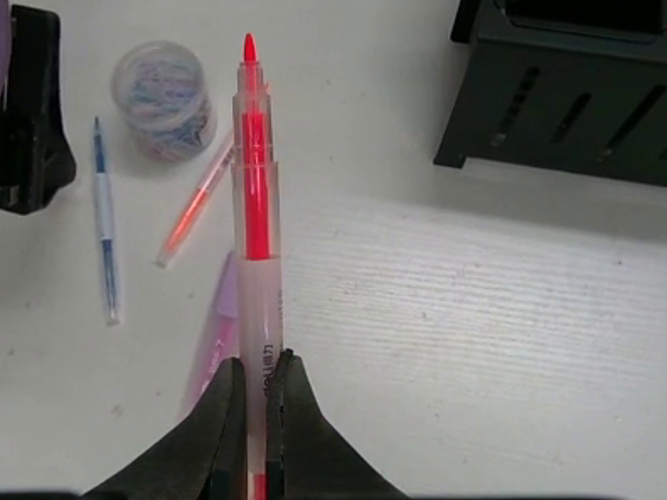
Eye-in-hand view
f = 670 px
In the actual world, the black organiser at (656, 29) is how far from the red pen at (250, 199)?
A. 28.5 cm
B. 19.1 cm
A.
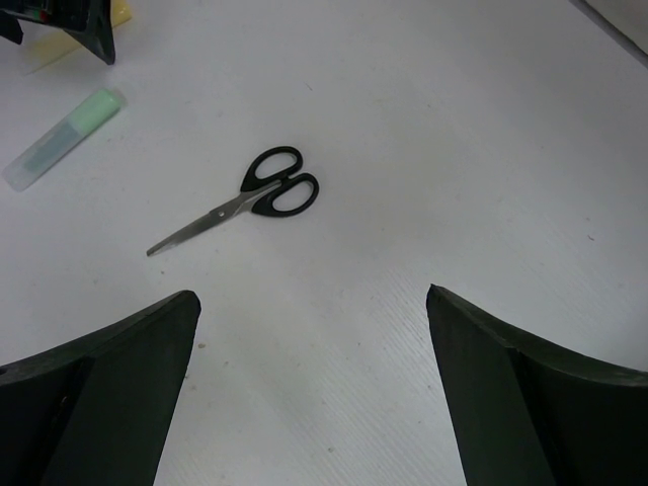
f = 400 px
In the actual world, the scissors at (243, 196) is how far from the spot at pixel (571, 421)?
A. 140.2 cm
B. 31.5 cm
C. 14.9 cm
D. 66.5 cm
B.
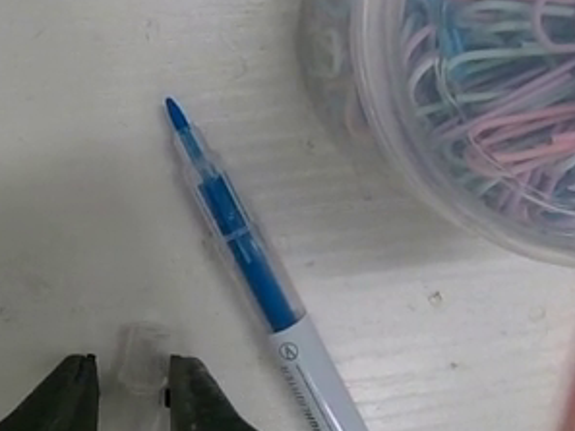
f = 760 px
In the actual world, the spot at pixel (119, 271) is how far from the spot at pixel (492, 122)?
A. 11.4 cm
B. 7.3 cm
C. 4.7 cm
B.
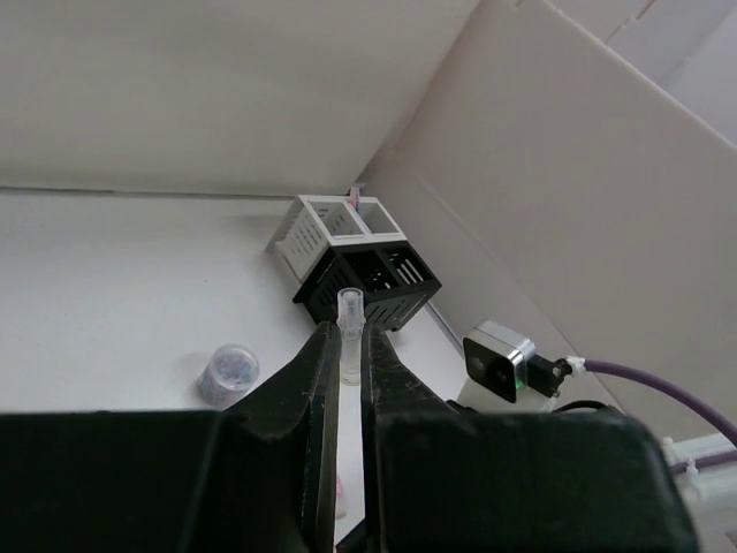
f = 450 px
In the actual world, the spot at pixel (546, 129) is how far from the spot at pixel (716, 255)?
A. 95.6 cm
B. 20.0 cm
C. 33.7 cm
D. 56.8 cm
C.
